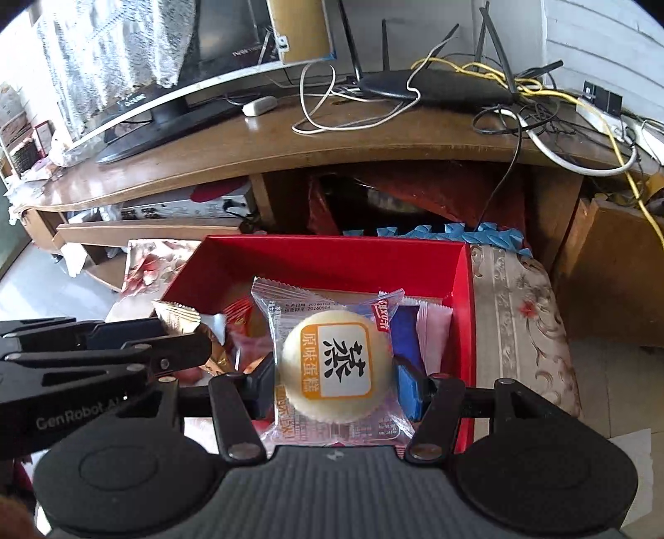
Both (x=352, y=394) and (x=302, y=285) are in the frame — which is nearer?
(x=352, y=394)

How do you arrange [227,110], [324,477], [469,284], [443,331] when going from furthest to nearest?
[227,110] > [443,331] > [469,284] > [324,477]

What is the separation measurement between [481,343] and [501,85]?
0.390m

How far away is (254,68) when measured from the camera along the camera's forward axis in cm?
41.9

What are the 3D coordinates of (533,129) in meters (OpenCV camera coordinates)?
(0.215, -0.172, 0.252)

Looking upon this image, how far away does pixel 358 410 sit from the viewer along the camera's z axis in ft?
0.389

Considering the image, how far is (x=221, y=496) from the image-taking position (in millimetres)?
42

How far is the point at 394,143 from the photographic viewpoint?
0.938 feet

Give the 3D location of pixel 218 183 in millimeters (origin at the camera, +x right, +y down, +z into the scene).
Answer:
(-179, -160, 432)

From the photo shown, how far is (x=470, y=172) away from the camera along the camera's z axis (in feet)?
1.284

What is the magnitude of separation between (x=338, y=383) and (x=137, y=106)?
74.0 centimetres

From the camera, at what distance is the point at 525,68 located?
415 millimetres

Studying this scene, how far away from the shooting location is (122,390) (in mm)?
79

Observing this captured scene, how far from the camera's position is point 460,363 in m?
0.217

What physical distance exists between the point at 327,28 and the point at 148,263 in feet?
1.544

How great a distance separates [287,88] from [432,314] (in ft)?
1.946

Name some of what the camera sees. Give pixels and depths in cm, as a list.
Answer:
- blue packet [404, 335]: 23.3 cm
- gold wrapper [179, 316]: 16.7 cm
- round pale cake [335, 368]: 12.2 cm
- open red box [332, 251]: 30.3 cm

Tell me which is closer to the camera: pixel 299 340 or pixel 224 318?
pixel 299 340
